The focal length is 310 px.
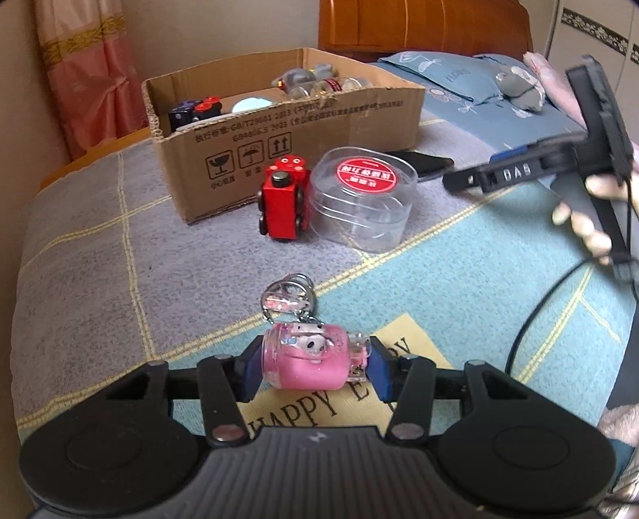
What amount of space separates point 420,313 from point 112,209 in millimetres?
275

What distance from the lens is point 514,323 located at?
0.18m

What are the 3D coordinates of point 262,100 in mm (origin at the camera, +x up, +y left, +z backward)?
(170, 60, -291)

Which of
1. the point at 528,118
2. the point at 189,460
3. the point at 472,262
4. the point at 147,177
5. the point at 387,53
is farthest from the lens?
the point at 387,53

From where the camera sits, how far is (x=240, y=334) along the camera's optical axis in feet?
0.55

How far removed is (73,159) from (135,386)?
859mm

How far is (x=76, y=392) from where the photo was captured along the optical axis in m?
0.13

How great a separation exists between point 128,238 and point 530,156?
31.3cm

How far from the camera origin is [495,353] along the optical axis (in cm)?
16.3

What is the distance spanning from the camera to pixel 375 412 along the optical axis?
14.2cm

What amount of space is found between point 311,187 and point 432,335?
0.12m

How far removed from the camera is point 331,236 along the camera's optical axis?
21.3cm

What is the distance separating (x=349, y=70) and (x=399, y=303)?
0.31 metres

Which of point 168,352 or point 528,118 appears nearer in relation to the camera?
point 168,352

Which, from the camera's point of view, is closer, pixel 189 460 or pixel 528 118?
pixel 189 460

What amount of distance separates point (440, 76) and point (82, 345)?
1.12 m

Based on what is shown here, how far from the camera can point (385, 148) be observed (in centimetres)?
28.6

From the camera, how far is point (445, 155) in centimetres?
31.7

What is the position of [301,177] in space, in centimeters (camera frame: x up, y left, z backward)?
(5.2, 1.1, -19.0)

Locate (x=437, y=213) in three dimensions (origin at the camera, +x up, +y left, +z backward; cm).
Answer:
(4.0, -10.1, -24.6)

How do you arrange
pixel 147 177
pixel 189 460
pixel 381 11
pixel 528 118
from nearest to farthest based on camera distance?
pixel 189 460
pixel 147 177
pixel 528 118
pixel 381 11

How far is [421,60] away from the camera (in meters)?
0.89

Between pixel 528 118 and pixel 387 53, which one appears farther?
pixel 387 53
